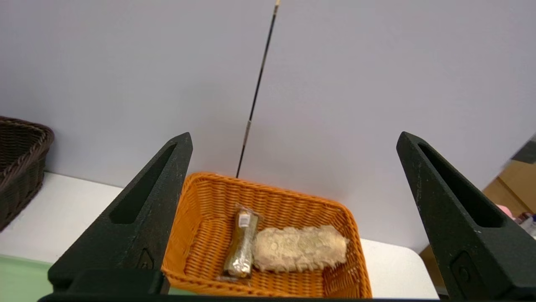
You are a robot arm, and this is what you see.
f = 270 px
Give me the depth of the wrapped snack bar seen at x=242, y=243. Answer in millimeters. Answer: Roughly 415 mm.
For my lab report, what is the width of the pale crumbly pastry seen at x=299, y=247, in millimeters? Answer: I'd say 65 mm.
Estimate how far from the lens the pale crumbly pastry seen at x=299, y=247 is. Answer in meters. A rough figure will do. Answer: Maybe 0.42 m.
